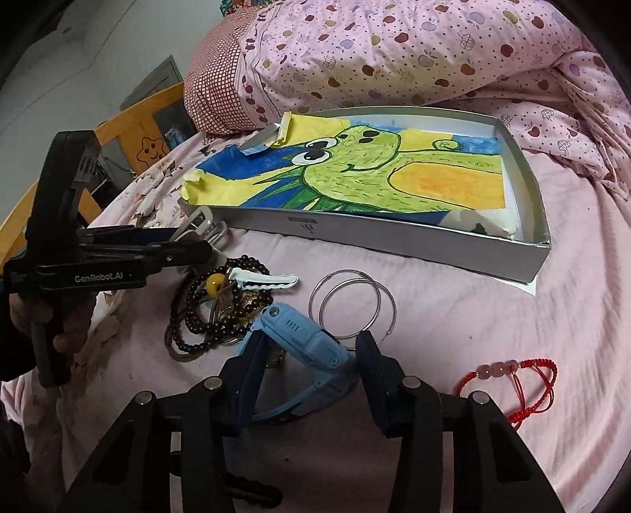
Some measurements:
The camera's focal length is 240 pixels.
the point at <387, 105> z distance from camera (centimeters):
28.8
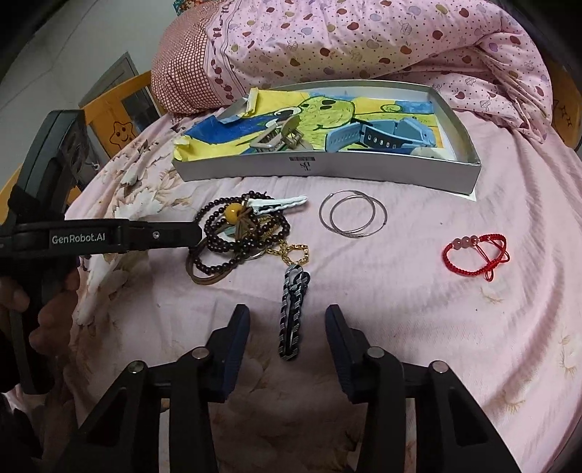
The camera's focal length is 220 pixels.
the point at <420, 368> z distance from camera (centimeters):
6.6
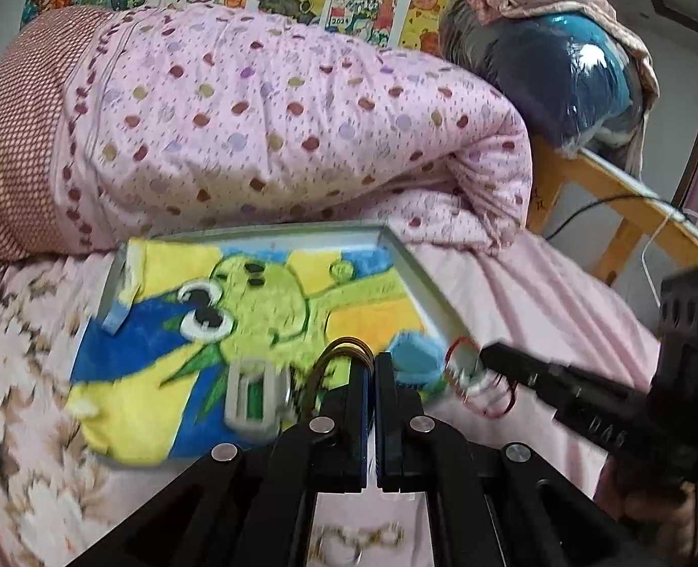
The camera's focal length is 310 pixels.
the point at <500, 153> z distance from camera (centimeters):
39.1
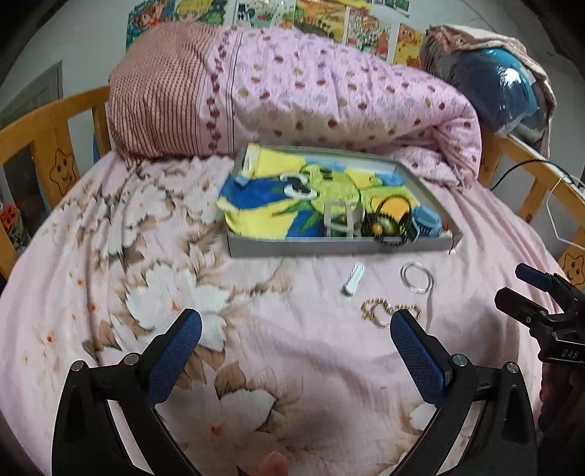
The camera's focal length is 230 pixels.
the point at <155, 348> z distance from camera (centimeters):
6.8
